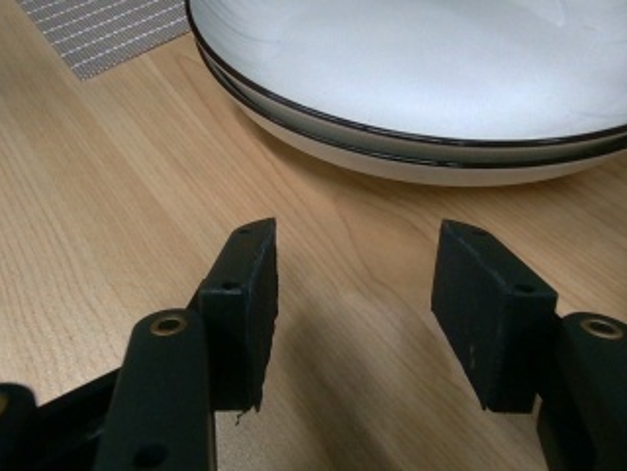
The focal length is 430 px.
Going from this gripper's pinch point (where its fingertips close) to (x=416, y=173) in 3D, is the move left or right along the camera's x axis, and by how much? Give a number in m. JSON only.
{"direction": "right", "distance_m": 0.018}

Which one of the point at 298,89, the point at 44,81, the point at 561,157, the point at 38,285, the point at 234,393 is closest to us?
the point at 234,393

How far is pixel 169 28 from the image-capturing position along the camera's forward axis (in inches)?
8.10

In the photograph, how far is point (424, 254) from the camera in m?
0.128

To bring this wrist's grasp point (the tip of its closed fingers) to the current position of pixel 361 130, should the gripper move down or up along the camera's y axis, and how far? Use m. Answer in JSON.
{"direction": "up", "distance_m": 0.031}

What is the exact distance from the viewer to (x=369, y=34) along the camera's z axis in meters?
0.176

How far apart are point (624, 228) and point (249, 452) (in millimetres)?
126

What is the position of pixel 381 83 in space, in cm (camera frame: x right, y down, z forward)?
(2.5, -5.7, 15.9)

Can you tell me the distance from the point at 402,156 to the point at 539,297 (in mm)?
51

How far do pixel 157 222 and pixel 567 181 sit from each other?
13.6 cm

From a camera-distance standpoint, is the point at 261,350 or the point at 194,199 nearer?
the point at 261,350

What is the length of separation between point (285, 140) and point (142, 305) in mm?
64

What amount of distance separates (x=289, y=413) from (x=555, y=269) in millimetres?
85

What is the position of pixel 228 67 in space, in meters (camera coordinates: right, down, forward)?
(-0.024, -0.047, 0.118)

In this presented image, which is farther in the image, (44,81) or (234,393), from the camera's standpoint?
(44,81)

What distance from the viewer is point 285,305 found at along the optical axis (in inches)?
4.75

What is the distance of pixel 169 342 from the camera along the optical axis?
63 millimetres

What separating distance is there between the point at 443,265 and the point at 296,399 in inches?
1.94

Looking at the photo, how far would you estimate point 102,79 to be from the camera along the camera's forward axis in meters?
0.186

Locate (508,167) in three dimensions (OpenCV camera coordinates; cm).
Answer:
(4.7, -1.6, 10.3)

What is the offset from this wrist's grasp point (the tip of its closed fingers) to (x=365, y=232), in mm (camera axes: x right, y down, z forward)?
(7, -7, 21)

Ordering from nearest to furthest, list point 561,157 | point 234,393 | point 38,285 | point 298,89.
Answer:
1. point 234,393
2. point 561,157
3. point 38,285
4. point 298,89

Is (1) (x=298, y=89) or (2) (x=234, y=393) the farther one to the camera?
(1) (x=298, y=89)

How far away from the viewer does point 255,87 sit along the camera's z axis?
112 millimetres

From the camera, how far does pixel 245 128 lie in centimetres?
16.3

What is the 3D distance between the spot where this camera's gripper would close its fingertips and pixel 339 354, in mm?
25

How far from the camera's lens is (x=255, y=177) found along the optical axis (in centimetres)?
14.9
